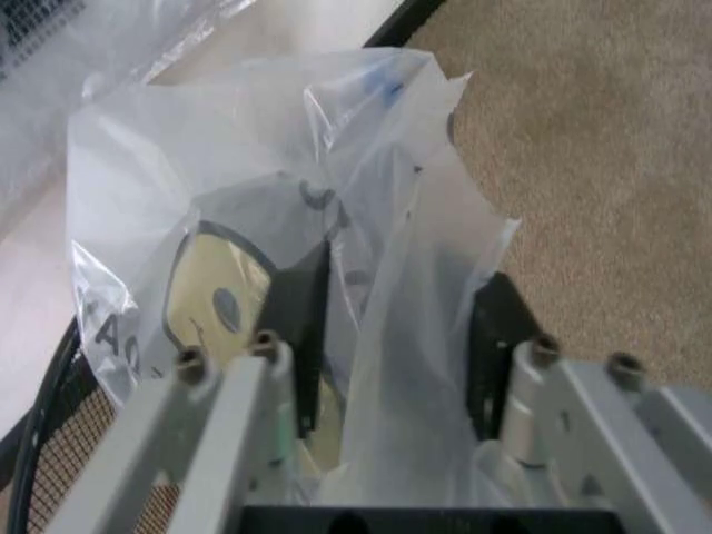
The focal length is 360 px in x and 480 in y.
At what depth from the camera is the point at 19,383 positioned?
385 millimetres

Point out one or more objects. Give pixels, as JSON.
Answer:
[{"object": "garbage bag", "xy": [267, 223]}]

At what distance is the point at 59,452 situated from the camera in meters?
0.45

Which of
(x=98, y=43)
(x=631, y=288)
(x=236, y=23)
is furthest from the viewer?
(x=631, y=288)

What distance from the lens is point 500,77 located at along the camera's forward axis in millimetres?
507

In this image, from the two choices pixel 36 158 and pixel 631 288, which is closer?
pixel 36 158

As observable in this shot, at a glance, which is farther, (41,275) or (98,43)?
(41,275)

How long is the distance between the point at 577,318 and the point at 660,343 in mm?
82

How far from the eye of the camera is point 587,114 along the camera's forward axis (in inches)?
18.66

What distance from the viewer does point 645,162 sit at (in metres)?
0.45

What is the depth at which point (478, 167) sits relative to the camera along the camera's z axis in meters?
0.48

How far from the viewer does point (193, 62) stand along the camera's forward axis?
31.9cm

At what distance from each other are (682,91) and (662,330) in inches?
9.64

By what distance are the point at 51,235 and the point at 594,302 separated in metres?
0.56

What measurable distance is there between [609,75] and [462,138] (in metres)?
0.20

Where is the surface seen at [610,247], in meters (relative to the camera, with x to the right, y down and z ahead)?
(0.303, -0.021, 0.428)

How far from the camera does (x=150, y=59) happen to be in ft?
0.90

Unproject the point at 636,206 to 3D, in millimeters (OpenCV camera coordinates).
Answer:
(341, -58, 435)
